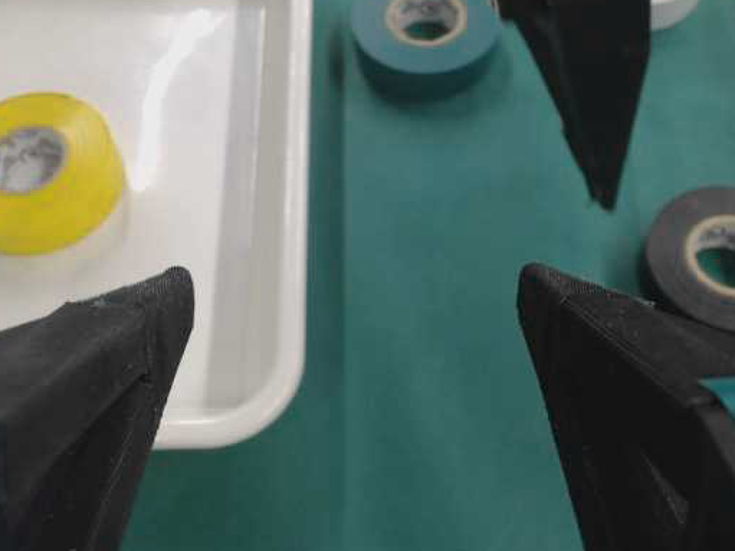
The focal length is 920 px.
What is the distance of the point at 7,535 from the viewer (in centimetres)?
9.6

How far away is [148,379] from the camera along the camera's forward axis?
0.473ft

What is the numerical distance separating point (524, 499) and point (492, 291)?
0.282ft

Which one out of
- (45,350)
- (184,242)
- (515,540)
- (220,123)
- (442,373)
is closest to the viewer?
(45,350)

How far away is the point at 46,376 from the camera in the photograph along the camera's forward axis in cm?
10.6

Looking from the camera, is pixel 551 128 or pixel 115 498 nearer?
pixel 115 498

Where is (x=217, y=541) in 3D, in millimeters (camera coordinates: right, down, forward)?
(-53, 95, 328)

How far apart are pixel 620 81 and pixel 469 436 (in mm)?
159

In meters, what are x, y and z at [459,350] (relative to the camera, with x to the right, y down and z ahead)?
(0.036, 0.029, 0.363)

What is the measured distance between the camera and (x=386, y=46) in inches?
16.60

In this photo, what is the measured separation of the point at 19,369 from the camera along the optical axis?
4.25 inches

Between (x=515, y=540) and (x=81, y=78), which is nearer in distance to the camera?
(x=515, y=540)

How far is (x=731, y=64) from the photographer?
0.43 metres

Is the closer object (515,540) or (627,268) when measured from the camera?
(515,540)

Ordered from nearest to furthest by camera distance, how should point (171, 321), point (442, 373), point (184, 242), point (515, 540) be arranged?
point (171, 321), point (515, 540), point (442, 373), point (184, 242)

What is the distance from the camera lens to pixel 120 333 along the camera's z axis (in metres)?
0.13

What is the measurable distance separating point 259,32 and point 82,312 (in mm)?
344

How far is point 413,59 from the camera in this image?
1.369 feet

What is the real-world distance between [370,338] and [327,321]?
19 mm

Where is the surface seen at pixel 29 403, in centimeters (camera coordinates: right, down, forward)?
(-3.7, 1.4, 10.0)

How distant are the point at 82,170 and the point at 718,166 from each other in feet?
0.90

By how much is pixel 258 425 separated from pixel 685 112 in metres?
0.25

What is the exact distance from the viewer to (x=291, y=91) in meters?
0.38
